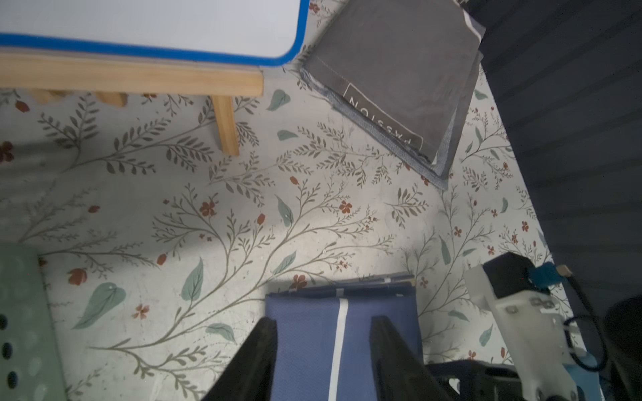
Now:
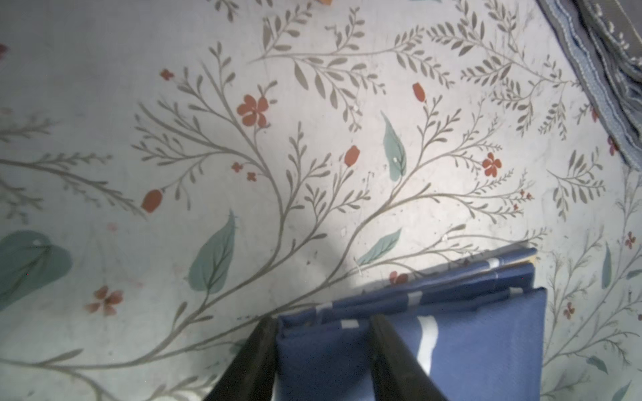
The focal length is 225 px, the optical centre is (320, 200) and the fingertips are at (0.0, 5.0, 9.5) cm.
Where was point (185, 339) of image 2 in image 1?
[181, 327]
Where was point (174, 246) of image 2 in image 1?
[173, 279]
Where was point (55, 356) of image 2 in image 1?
[118, 343]
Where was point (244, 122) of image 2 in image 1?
[203, 214]
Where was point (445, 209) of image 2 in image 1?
[321, 235]
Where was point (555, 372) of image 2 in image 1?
[425, 325]
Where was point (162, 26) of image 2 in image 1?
[163, 182]
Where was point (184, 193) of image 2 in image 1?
[176, 253]
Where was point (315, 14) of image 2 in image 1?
[233, 159]
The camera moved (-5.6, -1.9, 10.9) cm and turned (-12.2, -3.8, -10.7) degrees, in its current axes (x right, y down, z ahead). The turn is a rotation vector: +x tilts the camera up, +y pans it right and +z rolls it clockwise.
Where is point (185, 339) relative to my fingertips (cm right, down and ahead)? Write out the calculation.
Same point in image 1: (181, 327)
Lens distortion: small
With the camera's turn undone = (181, 327) rotated by (12.2, 3.8, 10.7) degrees = (196, 244)
Disparity in y = 244 - 339 = -95 px
Pixels from centre = 244 - 200 = 44 px
Depth = (focal length * move down - pixels from centre * move ahead) / disparity = (225 * (-1.9) - 44 * 10.9) / (-95) = (-427.5 - 479.6) / (-95) = -907.1 / (-95) = 9.5 cm
Right of the camera ~ -5.8 cm
Down from the camera ~ 5.6 cm
From the fingertips = (right, down, depth) - fingertips = (-5.8, 5.6, 9.5) - (0.0, 5.0, 9.5) = (-5.8, 0.6, 0.0) cm
Would the fingertips close on that exact spot? no
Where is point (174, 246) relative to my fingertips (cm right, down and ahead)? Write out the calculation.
Same point in image 1: (173, 279)
Lens distortion: small, but non-square pixels can throw off triangulation
Depth ~ 8.8 cm
Right of the camera = (x - centre x) * depth / focal length = (174 - 320) * 8.8 / 225 = -5.7 cm
Down from the camera = (y - centre y) * depth / focal length = (246 - 200) * 8.8 / 225 = 1.8 cm
From the fingertips = (right, down, depth) - fingertips = (-5.7, 1.8, 8.8) - (0.0, 5.0, 9.5) = (-5.7, -3.2, -0.7) cm
Would the fingertips close on that exact spot? no
